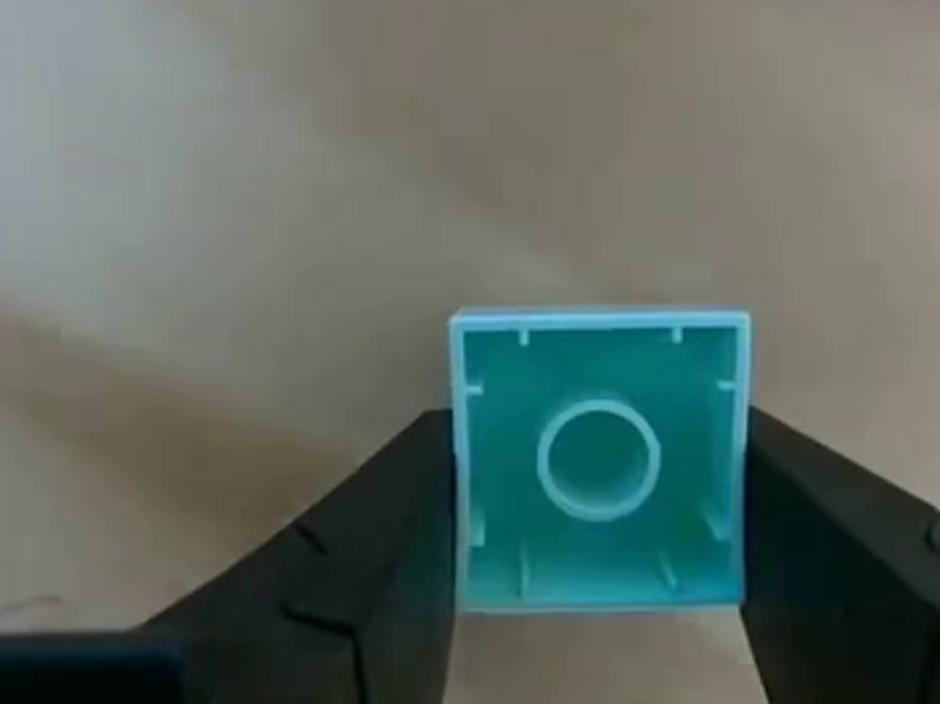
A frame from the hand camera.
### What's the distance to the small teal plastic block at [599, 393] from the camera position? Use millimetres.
It's roughly 92 mm from the lens.

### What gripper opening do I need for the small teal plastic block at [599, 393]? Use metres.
I'd estimate 0.031 m.

